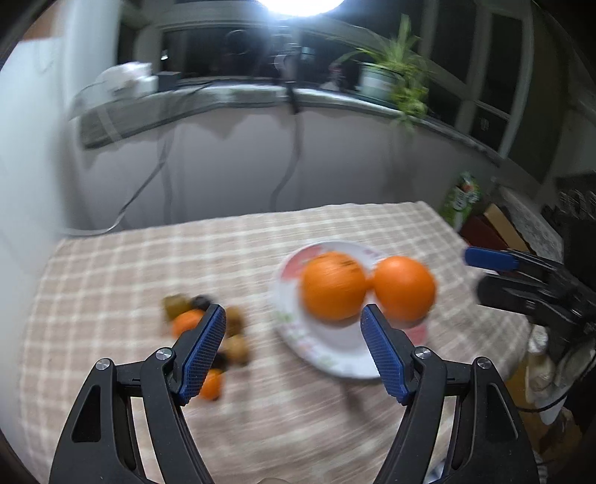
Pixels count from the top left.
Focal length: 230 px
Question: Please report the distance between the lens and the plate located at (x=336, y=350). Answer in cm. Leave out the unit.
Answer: 20.1

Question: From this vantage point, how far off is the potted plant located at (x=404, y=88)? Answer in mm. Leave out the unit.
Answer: 368

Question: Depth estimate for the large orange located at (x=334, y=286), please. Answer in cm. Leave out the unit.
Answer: 20.7

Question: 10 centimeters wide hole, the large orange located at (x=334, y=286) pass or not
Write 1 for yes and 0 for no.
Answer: 1

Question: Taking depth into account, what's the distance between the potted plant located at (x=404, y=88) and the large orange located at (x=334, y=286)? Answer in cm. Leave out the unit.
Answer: 46.6

